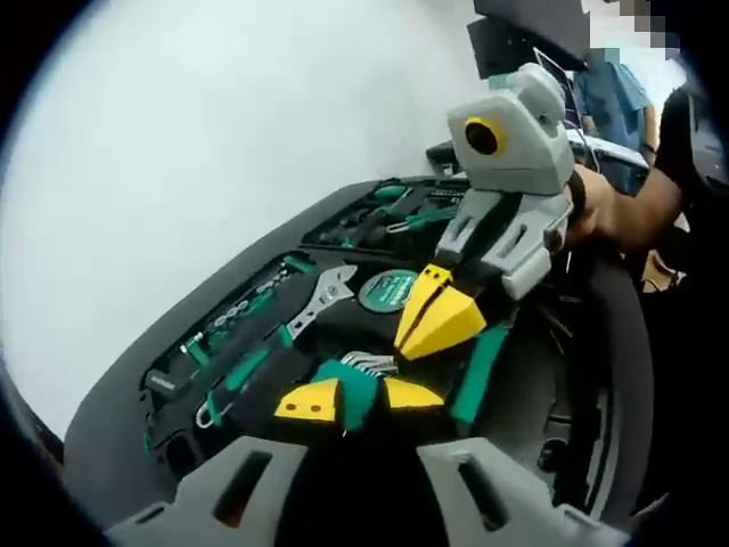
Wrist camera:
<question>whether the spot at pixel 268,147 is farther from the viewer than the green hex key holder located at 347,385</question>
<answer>yes</answer>
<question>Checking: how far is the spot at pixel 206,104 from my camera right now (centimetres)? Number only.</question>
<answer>34.5</answer>
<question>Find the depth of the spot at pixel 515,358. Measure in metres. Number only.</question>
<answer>0.116</answer>
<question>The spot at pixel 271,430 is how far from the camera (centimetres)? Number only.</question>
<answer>6.2</answer>
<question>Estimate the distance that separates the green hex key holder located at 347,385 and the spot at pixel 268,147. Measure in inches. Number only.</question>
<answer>23.3</answer>
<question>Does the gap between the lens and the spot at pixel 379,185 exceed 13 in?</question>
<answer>yes</answer>
